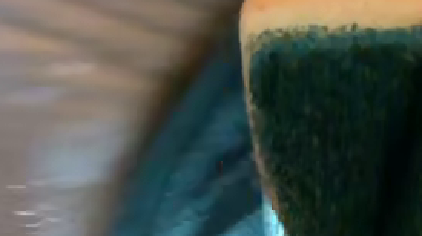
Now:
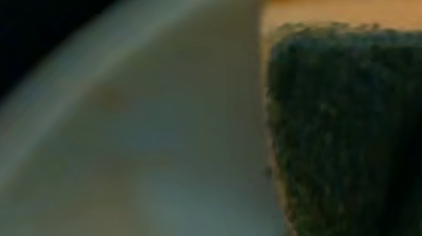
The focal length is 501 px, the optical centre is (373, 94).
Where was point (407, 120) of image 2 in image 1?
moved
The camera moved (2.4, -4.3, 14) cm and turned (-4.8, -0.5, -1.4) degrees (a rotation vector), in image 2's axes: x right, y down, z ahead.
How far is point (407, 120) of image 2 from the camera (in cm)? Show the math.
Match in image 1: it moved, so can't triangulate
Depth by eye ≈ 7.1 cm
